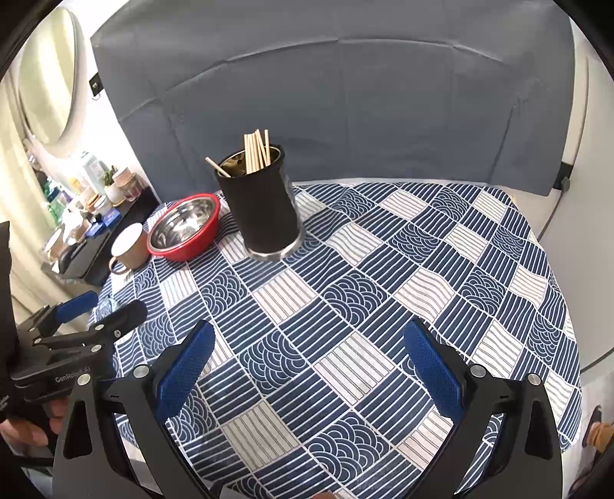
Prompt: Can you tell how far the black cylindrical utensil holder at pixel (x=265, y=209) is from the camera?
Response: The camera is 339 mm from the black cylindrical utensil holder at pixel (x=265, y=209).

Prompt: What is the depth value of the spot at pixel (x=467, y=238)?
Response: Approximately 361 mm.

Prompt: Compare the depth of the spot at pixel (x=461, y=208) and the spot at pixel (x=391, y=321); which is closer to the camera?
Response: The spot at pixel (x=391, y=321) is nearer the lens.

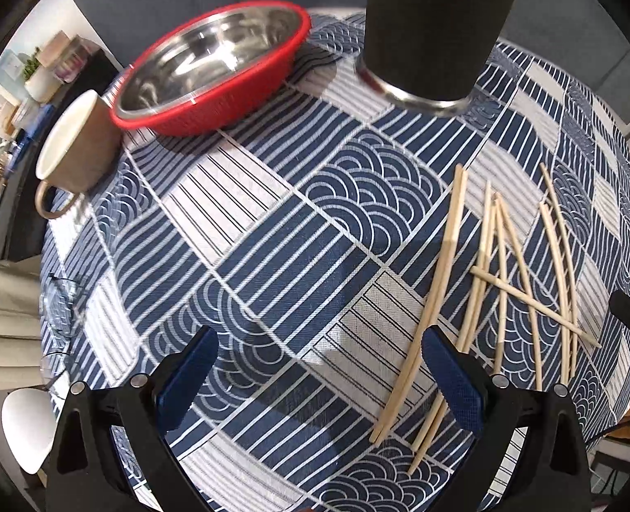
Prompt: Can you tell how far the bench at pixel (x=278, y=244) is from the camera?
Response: The camera is 154 mm from the bench at pixel (x=278, y=244).

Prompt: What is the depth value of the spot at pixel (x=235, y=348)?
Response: Approximately 143 mm.

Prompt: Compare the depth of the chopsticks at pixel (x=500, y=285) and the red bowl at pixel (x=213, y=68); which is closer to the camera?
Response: The chopsticks is nearer the lens.

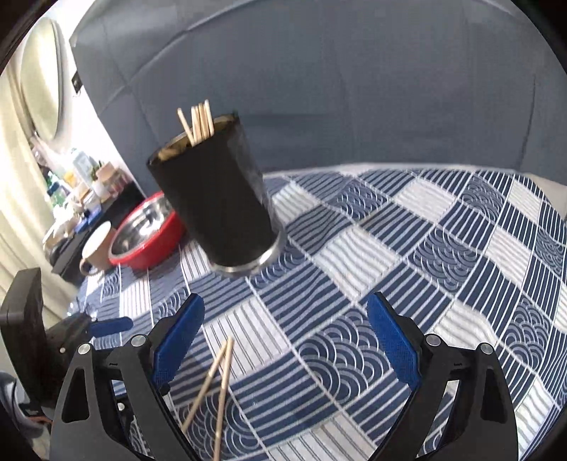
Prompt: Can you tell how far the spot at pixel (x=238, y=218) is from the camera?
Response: The camera is 214 mm from the spot at pixel (x=238, y=218).

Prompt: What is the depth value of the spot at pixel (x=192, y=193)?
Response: Approximately 183 mm.

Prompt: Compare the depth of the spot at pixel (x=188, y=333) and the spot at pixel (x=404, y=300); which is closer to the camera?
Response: The spot at pixel (x=188, y=333) is nearer the lens.

